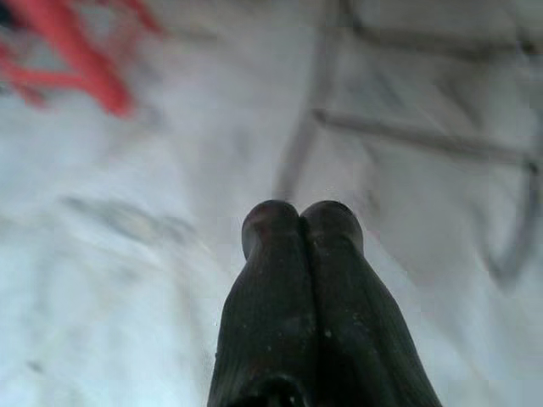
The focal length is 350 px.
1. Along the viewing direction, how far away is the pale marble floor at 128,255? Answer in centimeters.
76.2 centimeters.
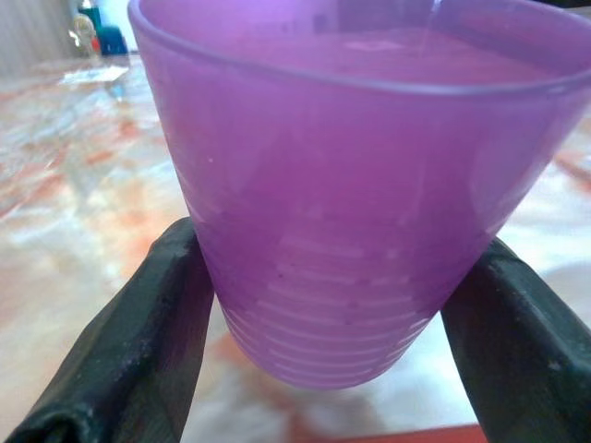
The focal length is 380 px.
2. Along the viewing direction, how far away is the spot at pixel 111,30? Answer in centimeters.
87.5 centimeters.
